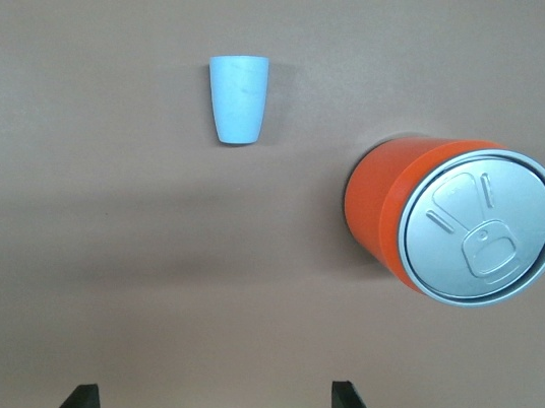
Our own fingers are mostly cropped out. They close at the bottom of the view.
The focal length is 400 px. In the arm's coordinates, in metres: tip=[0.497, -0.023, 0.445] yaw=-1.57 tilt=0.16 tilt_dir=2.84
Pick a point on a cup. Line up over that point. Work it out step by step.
Cup: at (240, 98)
Spot straight below the gripper: (245, 205)
Gap right in the image ≈ -0.004 m
Gap up in the image ≈ 0.149 m
Image right, in the arm's axes = (cos(yaw), sin(yaw)) = (cos(-1.57), sin(-1.57)) = (0.001, -1.000)
Image up, in the arm's axes = (-sin(yaw), cos(yaw)) = (1.000, 0.001)
Move = gap right × image right + gap up × image up = -0.004 × (0.001, -1.000) + 0.149 × (1.000, 0.001) = (0.149, 0.004) m
Goal = tip + move = (0.497, -0.023) + (0.149, 0.004) = (0.646, -0.019) m
Distance to move = √(0.149² + 0.004²) = 0.149 m
Lined up before the move (within 0.02 m)? 0.149 ≥ 0.02, so no
